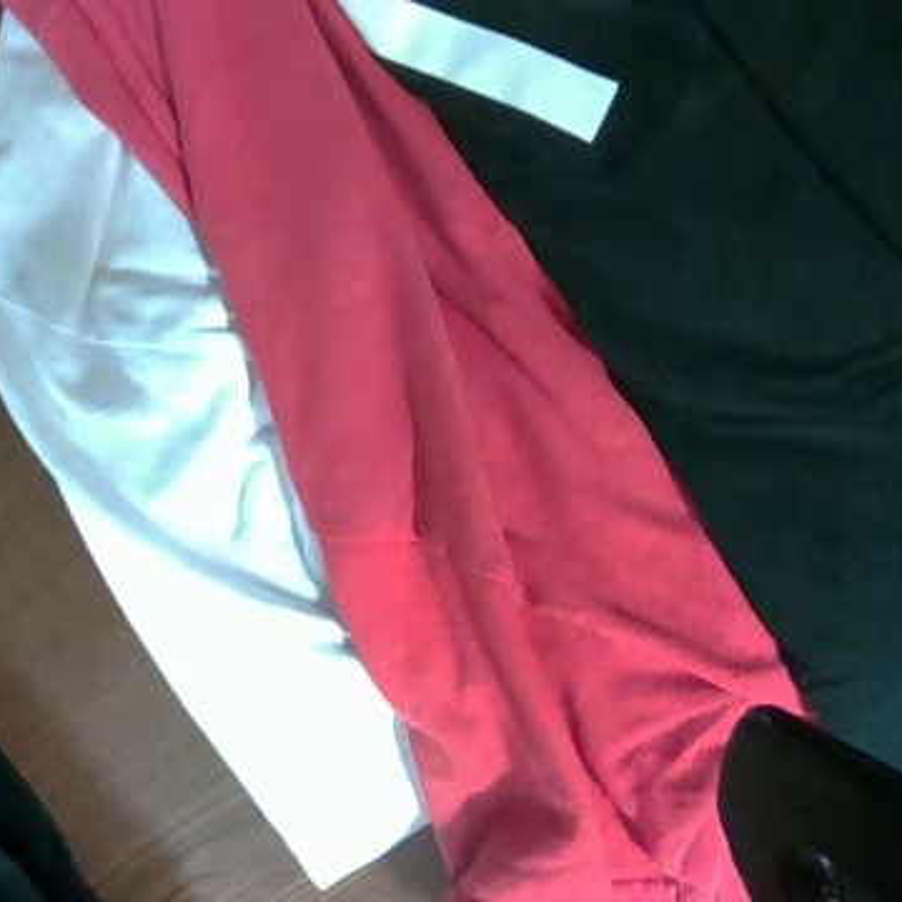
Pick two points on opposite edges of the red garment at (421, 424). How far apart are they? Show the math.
Real size ≈ 8.6 cm
Edge pixels: (297, 488), (583, 343)
Size in the image = √((583 - 297)² + (488 - 343)²) = 321 px
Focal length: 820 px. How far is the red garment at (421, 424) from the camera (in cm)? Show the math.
Distance = focal length · real size / size in the image = 820 · 8.6 / 321 = 22.0 cm
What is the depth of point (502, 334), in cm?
21.9
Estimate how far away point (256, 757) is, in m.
0.255
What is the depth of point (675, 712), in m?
0.224
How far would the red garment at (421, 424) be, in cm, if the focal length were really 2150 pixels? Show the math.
Distance = focal length · real size / size in the image = 2150 · 8.6 / 321 = 57.6 cm
